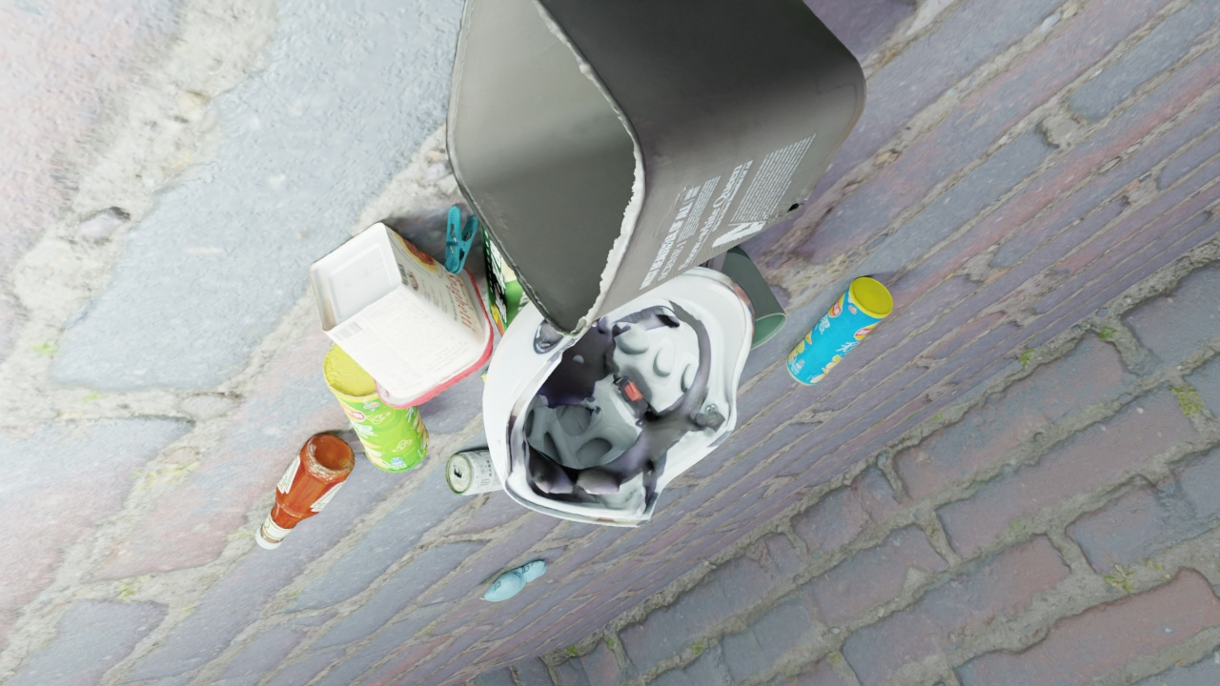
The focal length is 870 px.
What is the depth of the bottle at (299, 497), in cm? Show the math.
Edges: (342, 438), (264, 548)
Real size across the line of sight ~ 15.5 cm
Size in the image = sqrt((342 - 264)**2 + (548 - 438)**2) = 135 px
Distance from the camera = focal length * real size / size in the image = 870 * 15.5 / 135 = 99.9 cm
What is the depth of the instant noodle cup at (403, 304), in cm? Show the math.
Edges: (346, 242), (465, 378)
Real size across the line of sight ~ 15.0 cm
Size in the image = sqrt((465 - 346)**2 + (378 - 242)**2) = 181 px
Distance from the camera = focal length * real size / size in the image = 870 * 15.0 / 181 = 72.1 cm
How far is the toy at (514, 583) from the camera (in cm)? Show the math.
Edges: (484, 600), (544, 561)
Real size across the line of sight ~ 15.5 cm
Size in the image = sqrt((544 - 484)**2 + (600 - 561)**2) = 72 px
Distance from the camera = focal length * real size / size in the image = 870 * 15.5 / 72 = 187.3 cm
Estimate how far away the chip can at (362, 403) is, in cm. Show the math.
Edges: (335, 344), (405, 471)
Real size across the line of sight ~ 14.9 cm
Size in the image = sqrt((405 - 335)**2 + (471 - 344)**2) = 145 px
Distance from the camera = focal length * real size / size in the image = 870 * 14.9 / 145 = 89.4 cm
